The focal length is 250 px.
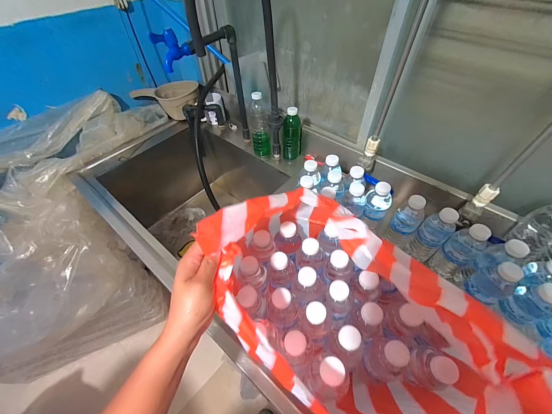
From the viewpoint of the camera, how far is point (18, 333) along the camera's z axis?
3.003 feet

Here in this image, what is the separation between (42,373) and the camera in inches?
45.59

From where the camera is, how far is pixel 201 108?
0.941m

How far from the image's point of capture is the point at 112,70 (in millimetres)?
1001

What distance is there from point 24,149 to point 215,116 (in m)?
0.690

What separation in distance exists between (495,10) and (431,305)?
775mm

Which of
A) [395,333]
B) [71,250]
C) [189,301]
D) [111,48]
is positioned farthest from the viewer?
[111,48]

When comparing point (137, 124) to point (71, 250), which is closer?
point (71, 250)

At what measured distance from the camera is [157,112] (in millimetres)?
1071

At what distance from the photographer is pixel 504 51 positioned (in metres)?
0.654

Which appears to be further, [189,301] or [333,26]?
[333,26]

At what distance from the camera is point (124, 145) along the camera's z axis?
950 millimetres

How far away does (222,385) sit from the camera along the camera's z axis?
45.41 inches

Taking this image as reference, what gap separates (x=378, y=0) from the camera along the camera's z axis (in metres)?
0.592

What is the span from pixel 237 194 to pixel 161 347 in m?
0.982

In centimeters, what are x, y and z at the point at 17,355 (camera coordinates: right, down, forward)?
(-105.3, 60.8, 100.2)

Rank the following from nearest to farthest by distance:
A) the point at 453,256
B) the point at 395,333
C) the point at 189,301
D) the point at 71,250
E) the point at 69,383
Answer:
the point at 189,301, the point at 395,333, the point at 453,256, the point at 71,250, the point at 69,383

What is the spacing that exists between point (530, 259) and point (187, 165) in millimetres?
1204

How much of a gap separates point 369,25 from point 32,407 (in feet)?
6.710

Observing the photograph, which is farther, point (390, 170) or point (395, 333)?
point (390, 170)

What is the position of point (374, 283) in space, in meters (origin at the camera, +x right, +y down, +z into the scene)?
(0.164, 0.127, 0.408)

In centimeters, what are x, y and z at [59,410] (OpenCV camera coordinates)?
(-107.3, 100.9, 121.7)

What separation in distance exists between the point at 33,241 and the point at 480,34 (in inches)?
57.33
